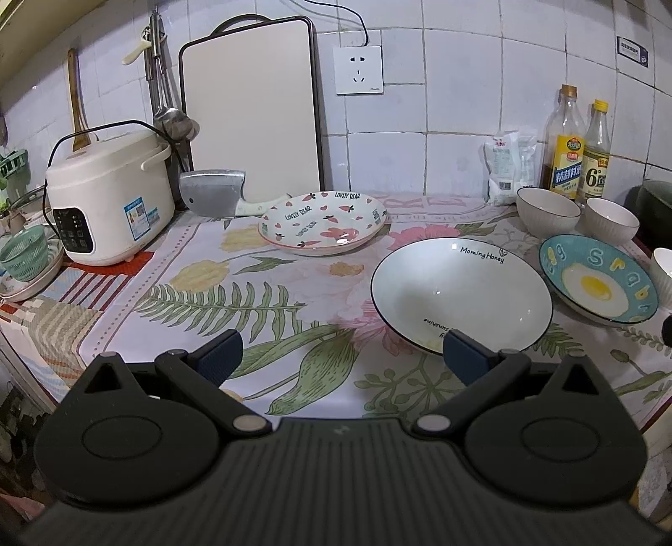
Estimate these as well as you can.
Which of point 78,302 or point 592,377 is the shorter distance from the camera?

Point 592,377 is the nearer one.

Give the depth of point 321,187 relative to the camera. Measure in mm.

Estimated at 579 millimetres.

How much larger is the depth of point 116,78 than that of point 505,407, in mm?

I'd say 453 millimetres.

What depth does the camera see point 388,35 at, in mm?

455 millimetres.

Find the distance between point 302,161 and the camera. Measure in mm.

About 558 millimetres from the camera.

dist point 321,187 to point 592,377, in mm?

I get 552 millimetres.

